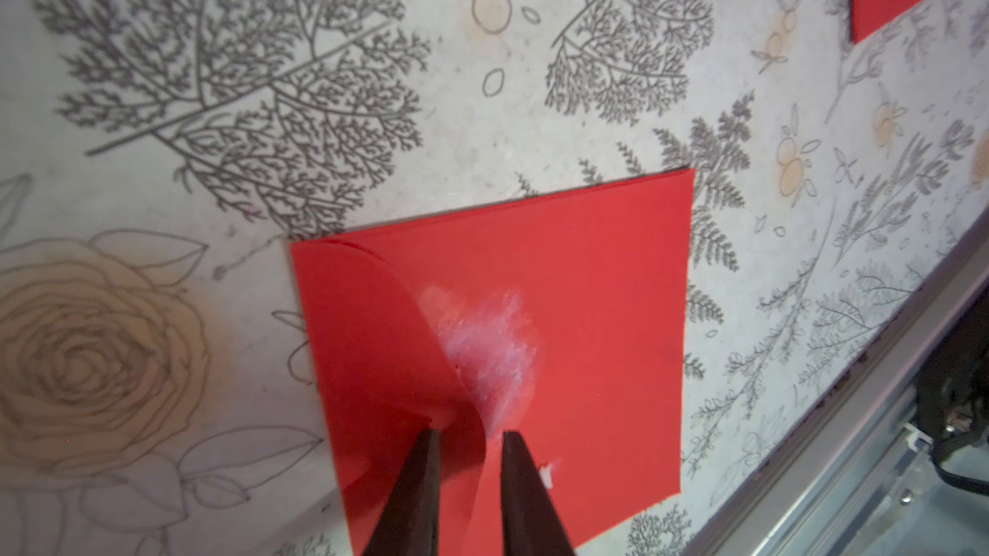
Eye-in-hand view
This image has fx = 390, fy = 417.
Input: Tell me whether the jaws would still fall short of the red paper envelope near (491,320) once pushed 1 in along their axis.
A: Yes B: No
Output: B: No
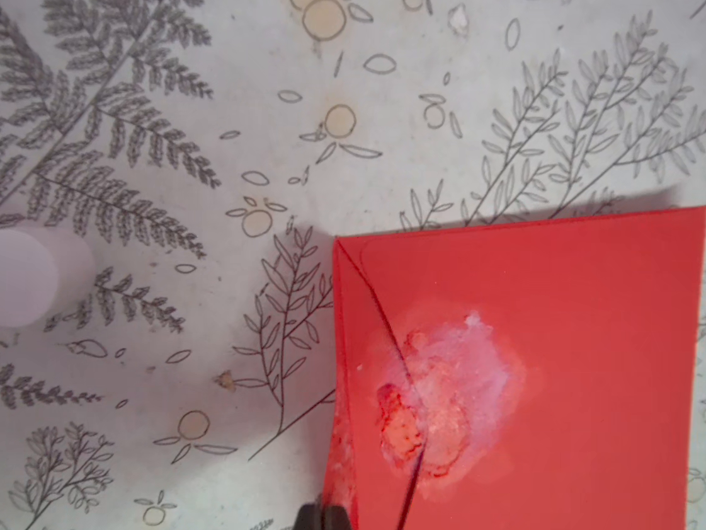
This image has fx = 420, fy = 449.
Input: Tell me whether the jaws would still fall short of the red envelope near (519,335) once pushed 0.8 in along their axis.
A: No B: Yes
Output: B: Yes
